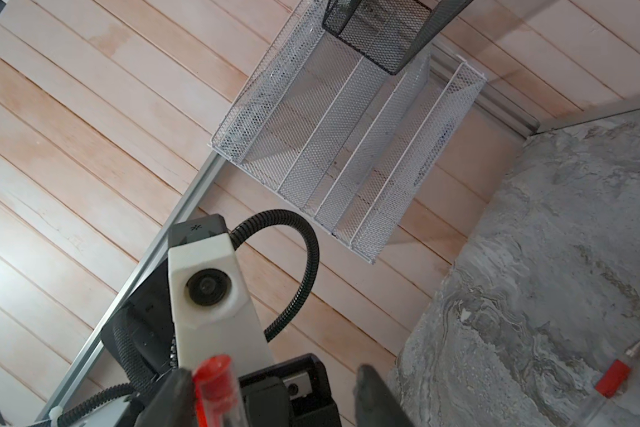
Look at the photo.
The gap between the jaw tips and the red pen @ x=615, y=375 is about 0.363m.
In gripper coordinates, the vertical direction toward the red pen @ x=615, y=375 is down.
